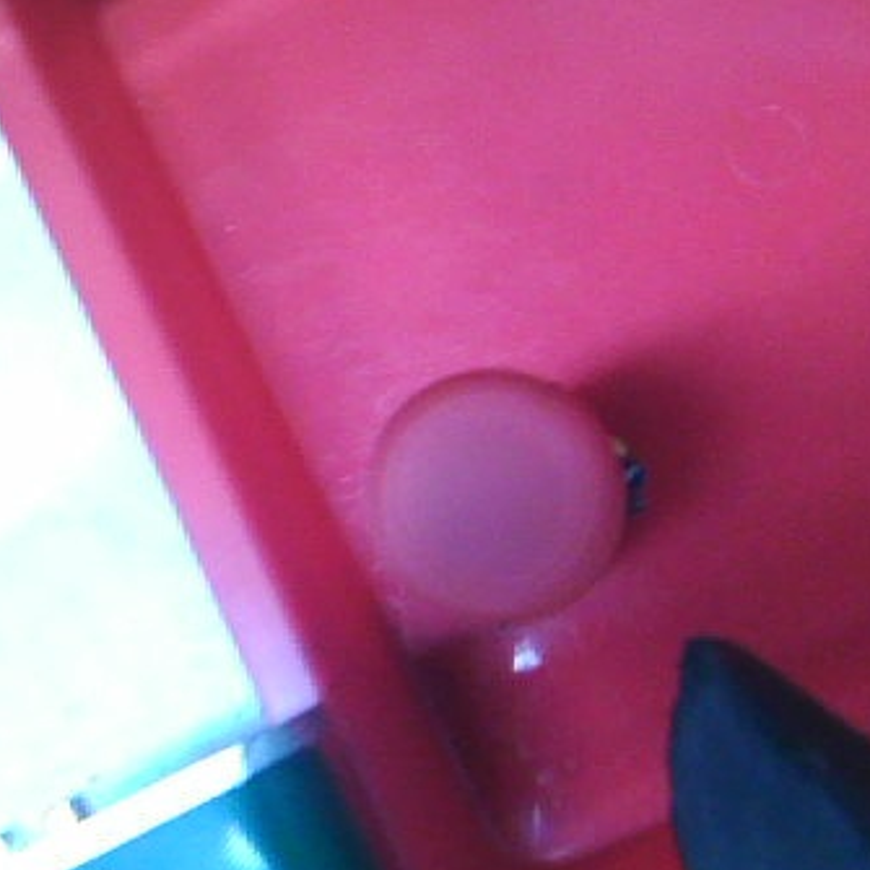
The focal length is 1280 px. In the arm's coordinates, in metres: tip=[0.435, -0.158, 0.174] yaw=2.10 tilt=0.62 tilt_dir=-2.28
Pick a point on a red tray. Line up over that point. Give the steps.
Red tray: at (710, 123)
Going straight down, the gripper lands at: (493, 719)
Offset right in the image ≈ 0.050 m
Offset up in the image ≈ 0.118 m
Image right, in the arm's axes = (cos(yaw), sin(yaw)) = (cos(2.10), sin(2.10)) = (-0.505, 0.863)
Image up, in the arm's axes = (-sin(yaw), cos(yaw)) = (-0.863, -0.505)
Move = offset right × image right + offset up × image up = 0.050 × (-0.505, 0.863) + 0.118 × (-0.863, -0.505) = (-0.127, -0.016) m
Target = tip + move = (0.435, -0.158) + (-0.127, -0.016) = (0.308, -0.174) m
Length of the move = √((-0.127)² + (-0.016)²) = 0.128 m
Lined up already (within 0.02 m)? 0.128 ≥ 0.02, so no
